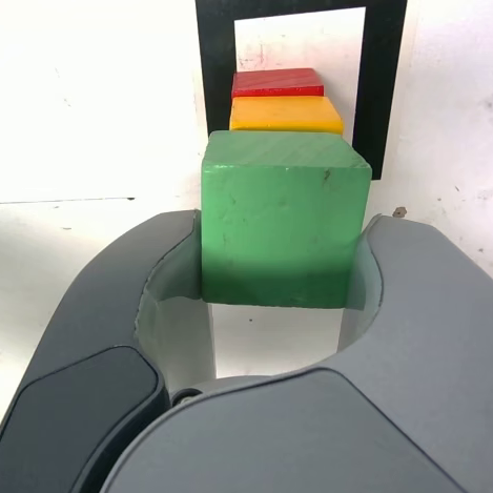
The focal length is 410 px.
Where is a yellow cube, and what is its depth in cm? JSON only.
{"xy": [285, 114], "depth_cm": 14.8}
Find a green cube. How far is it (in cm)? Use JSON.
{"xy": [283, 216], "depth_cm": 9.8}
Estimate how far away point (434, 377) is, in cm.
6.0
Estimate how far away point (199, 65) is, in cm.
21.0
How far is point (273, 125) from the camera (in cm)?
14.0
